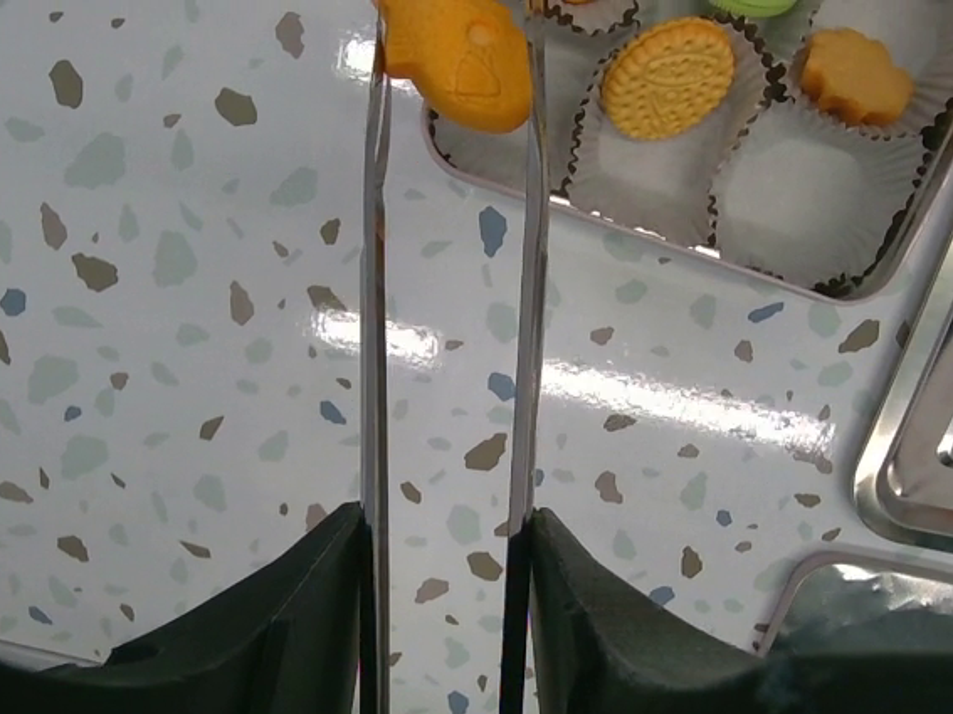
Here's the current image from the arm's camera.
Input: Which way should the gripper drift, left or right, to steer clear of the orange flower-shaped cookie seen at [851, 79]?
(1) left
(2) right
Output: 1
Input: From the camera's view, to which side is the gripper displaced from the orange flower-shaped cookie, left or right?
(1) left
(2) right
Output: 1
